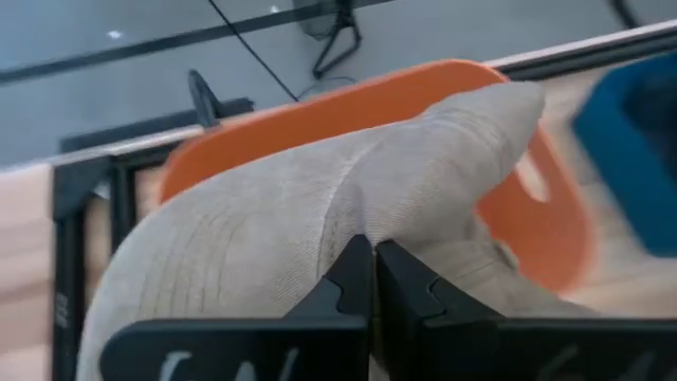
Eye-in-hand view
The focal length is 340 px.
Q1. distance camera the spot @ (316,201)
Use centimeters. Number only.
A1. 12.5

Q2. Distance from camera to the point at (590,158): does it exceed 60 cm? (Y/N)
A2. N

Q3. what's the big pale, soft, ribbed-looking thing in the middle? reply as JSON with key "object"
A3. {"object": "piece of fabric or a garment"}

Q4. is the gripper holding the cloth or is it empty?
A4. The gripper is pinching the cloth between its fingertips.

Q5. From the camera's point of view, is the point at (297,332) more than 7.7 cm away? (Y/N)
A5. N

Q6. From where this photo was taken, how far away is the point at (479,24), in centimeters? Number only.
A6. 144.1

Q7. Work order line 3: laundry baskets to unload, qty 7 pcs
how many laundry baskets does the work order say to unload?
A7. The work order says to unload 7 pcs.

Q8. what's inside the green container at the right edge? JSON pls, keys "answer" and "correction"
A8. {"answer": "something dark, can't tell what", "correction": "the container at the right edge is blue, not green"}

